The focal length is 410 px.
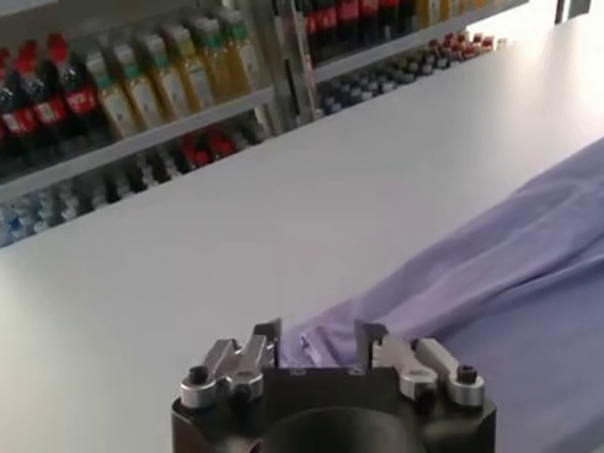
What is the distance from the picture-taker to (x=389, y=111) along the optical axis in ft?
2.133

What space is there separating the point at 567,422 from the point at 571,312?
0.280 ft

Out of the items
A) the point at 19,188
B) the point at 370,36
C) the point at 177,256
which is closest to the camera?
the point at 177,256

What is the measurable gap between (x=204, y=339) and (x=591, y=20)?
96.6 cm

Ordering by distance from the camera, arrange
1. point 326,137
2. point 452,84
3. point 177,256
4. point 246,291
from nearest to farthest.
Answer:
point 246,291, point 177,256, point 326,137, point 452,84

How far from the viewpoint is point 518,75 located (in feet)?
2.197

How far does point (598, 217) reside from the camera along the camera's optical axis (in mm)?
350

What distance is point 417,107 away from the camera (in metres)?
0.643

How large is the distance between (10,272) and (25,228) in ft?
2.384

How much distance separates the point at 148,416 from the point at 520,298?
0.292 metres

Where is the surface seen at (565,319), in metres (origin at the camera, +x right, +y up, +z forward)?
(0.188, -0.066, 0.290)

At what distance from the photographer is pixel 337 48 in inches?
47.08

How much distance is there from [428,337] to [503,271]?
8.6 cm

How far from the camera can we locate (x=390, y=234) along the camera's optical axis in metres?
0.410

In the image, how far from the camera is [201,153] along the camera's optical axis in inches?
45.42

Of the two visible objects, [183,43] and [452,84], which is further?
[183,43]

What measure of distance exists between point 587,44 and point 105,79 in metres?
1.007

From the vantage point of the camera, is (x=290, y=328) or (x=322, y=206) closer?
(x=290, y=328)

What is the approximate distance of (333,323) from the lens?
1.044ft

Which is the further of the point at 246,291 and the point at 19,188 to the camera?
the point at 19,188

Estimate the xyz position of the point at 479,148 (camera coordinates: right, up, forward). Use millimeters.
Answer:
(221, 97, 512)

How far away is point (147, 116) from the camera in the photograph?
1034 mm

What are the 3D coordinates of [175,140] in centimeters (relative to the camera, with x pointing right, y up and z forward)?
(-38.7, 26.0, 123.3)
